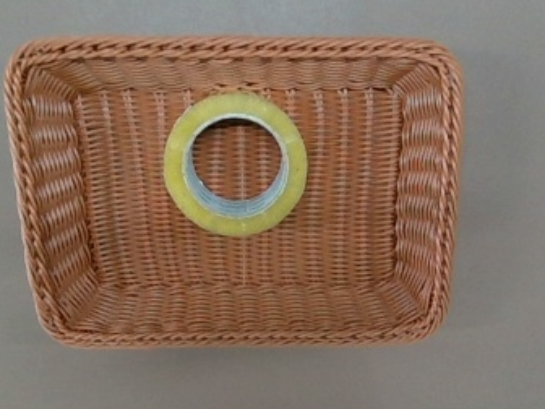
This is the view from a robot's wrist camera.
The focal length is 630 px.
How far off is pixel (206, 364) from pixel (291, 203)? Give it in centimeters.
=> Looks like 19.0 centimeters.
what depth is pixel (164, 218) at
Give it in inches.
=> Estimated at 22.0 inches.
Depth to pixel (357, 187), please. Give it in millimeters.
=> Pixel (357, 187) sits about 556 millimeters away.
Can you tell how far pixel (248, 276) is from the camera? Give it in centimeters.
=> That's 57.1 centimeters.
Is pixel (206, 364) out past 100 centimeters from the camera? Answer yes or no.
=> no
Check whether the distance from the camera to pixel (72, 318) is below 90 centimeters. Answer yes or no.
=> yes
